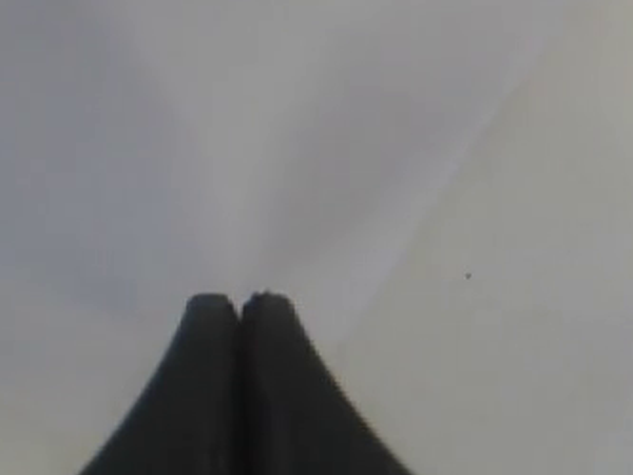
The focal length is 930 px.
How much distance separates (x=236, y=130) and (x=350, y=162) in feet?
0.067

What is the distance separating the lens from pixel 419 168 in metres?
0.150

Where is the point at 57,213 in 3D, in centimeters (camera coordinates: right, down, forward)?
(-3.3, -0.3, 11.9)

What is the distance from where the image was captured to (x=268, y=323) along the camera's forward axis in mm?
108

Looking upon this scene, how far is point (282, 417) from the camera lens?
0.089 meters

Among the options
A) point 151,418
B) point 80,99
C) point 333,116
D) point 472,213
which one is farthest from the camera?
point 472,213

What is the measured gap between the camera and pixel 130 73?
0.119m

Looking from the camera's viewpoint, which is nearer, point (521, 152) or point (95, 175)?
point (95, 175)

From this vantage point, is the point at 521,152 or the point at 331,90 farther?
the point at 521,152

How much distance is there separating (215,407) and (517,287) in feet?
0.301

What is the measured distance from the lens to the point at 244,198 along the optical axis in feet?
0.438

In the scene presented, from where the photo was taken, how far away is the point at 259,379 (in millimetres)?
96

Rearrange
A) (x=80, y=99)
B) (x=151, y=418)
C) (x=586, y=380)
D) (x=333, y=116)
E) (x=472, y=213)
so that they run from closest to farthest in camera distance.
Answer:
(x=151, y=418) < (x=80, y=99) < (x=333, y=116) < (x=472, y=213) < (x=586, y=380)

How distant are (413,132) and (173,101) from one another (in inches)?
1.63

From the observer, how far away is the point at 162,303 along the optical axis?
0.131 meters

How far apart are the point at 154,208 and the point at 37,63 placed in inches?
1.02

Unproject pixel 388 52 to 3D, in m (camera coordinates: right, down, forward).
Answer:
(0.011, -0.028, 0.141)

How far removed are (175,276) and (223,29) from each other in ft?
0.115

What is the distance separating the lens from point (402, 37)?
0.141 m

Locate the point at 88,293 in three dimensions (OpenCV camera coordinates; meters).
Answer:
(-0.030, 0.008, 0.125)

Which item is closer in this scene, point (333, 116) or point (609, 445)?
point (333, 116)

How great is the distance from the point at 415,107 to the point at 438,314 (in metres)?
0.036

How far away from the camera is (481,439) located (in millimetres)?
176
